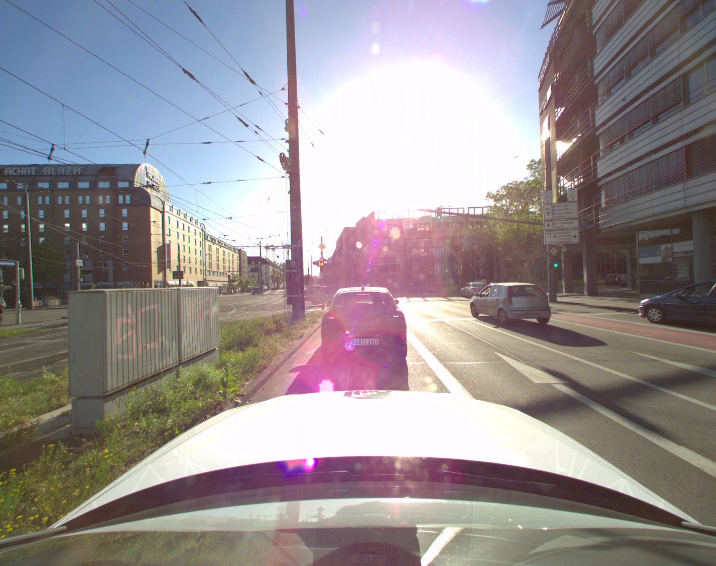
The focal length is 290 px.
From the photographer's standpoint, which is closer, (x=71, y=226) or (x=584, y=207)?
(x=584, y=207)

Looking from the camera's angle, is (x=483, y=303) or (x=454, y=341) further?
(x=483, y=303)

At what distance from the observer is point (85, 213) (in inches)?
2357

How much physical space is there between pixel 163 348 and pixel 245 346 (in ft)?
10.3

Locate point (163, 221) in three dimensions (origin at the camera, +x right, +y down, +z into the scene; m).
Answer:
(-43.62, -13.58, 65.61)

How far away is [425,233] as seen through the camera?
73718 mm

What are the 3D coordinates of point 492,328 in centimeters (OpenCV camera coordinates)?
(432, 144, 917)

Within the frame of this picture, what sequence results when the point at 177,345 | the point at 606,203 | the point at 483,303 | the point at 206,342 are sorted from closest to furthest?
1. the point at 177,345
2. the point at 206,342
3. the point at 483,303
4. the point at 606,203

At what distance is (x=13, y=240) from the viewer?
59.6 m

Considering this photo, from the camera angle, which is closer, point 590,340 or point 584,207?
point 590,340

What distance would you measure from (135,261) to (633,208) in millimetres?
75557

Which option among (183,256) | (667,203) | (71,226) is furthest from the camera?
(183,256)

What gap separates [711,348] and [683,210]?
1122 centimetres

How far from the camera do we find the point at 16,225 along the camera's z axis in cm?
5957

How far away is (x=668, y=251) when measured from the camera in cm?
1612

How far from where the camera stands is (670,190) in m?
13.5

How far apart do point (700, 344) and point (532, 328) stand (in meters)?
3.47

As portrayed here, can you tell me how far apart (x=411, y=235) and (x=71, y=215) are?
7349 centimetres

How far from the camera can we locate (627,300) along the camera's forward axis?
650 inches

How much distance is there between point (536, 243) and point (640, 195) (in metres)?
44.0

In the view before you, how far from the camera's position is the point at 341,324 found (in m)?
5.43

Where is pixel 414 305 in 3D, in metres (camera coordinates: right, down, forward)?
(3.77, 1.48, 19.08)

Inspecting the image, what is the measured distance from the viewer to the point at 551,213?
1988cm
